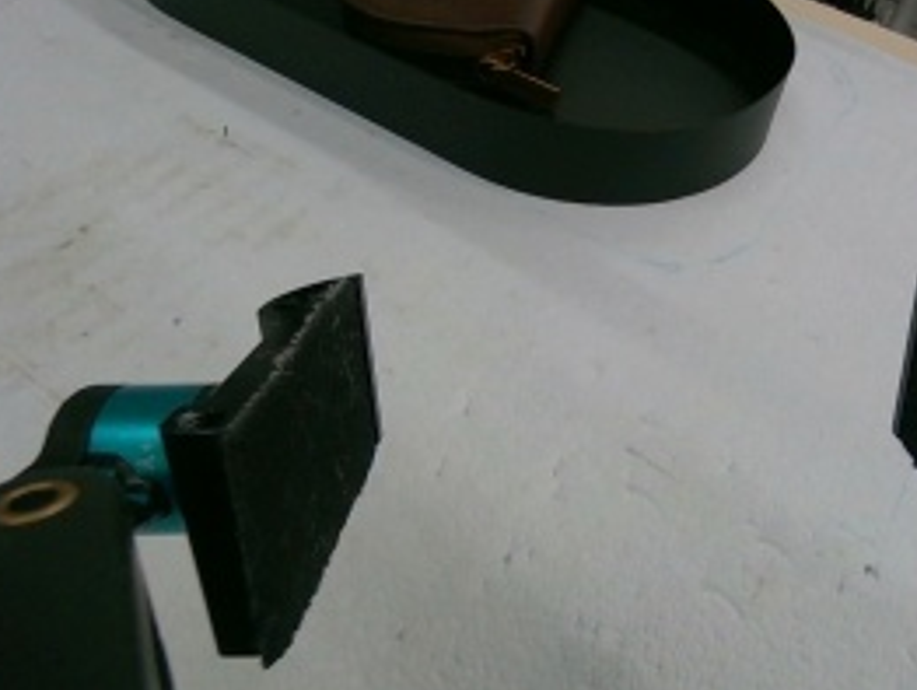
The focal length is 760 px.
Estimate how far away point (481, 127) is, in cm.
24.1
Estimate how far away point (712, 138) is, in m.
0.25
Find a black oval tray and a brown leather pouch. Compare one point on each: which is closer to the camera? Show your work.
Black oval tray: at (673, 61), depth ≈ 31.9 cm
Brown leather pouch: at (449, 1), depth ≈ 27.2 cm
Compare the depths: 27.2 < 31.9
Answer: brown leather pouch
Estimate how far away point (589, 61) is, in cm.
31.2
